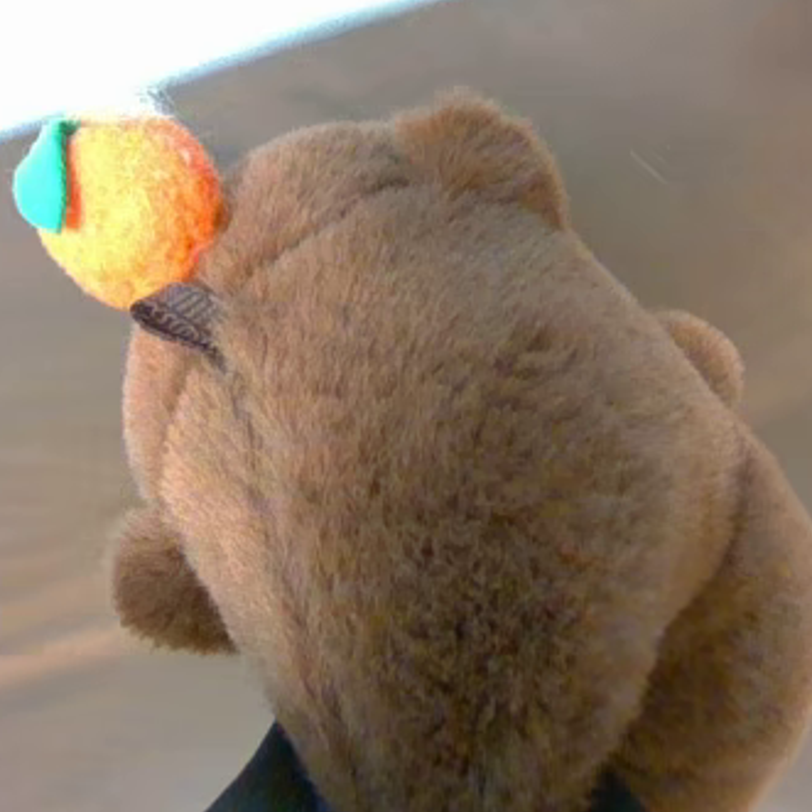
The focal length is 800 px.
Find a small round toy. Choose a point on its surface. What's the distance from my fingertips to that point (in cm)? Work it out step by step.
Where the fingertips would meet: at (425, 679), depth ≈ 9.5 cm
Small round toy: at (116, 177), depth ≈ 7.9 cm
Ahead = object depth - fingertip depth = 7.9 - 9.5 = -1.6 cm
Right of the fingertips ≈ -3.1 cm
Down from the fingertips ≈ -5.6 cm
Distance = √(ahead² + right² + down²) = √((-1.6)² + (-3.1)² + (-5.6)²) = 6.6 cm
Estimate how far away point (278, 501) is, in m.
0.07
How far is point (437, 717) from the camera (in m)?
0.06
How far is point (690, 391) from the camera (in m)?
0.08
